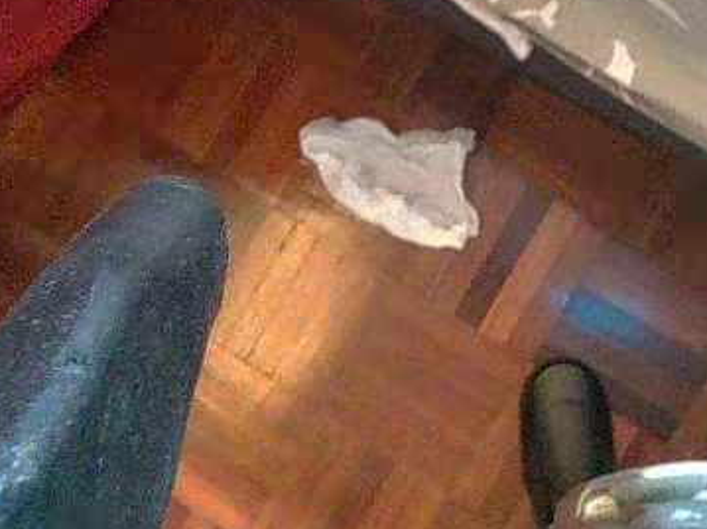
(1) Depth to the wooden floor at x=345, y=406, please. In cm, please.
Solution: Approximately 69.7 centimeters
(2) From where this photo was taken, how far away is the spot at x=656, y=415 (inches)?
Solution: Approximately 25.4 inches
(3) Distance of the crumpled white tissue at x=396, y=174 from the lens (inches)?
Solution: Approximately 26.3 inches
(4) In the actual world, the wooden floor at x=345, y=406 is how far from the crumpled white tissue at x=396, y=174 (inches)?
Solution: Approximately 7.9 inches
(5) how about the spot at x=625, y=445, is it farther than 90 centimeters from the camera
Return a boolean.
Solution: False
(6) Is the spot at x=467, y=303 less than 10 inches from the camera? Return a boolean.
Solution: False
